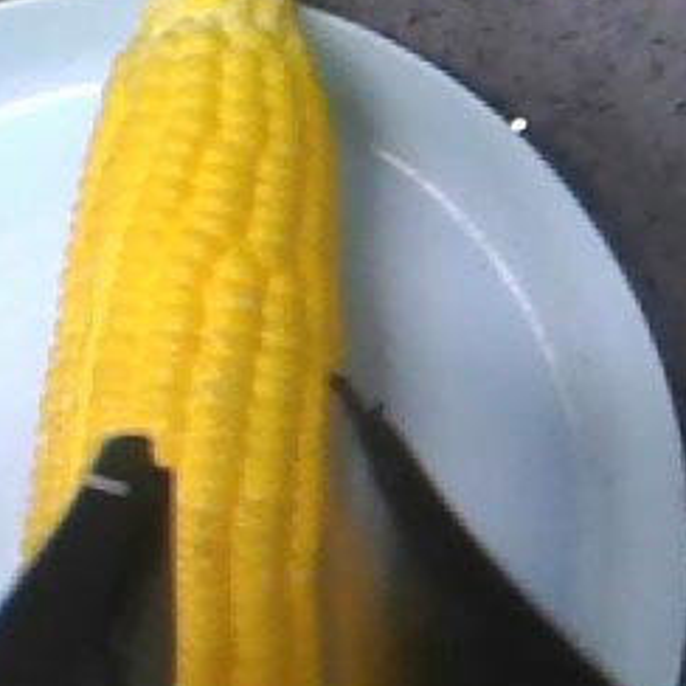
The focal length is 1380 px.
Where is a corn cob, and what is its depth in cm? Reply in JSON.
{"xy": [198, 316], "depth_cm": 20.7}
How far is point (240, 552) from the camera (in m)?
0.195
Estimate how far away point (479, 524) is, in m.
0.243
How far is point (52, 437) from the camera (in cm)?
21.6
